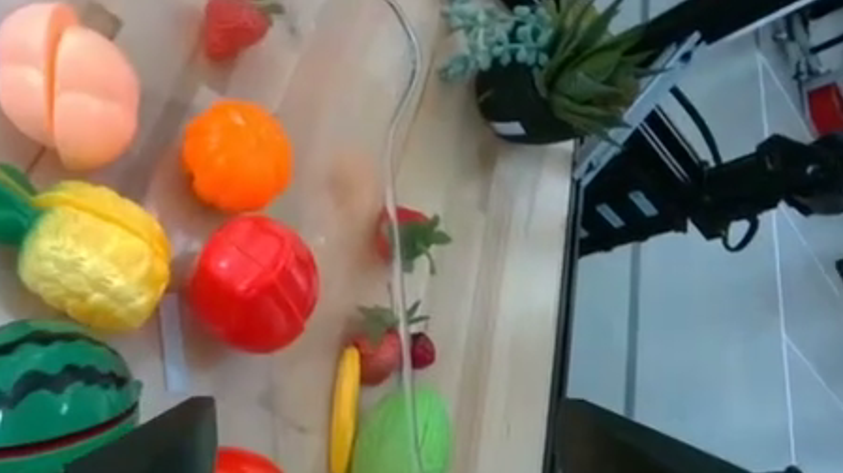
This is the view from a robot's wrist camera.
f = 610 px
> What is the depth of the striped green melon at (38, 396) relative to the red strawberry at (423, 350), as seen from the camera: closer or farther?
Closer
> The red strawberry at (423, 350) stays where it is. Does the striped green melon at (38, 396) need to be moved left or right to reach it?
Right
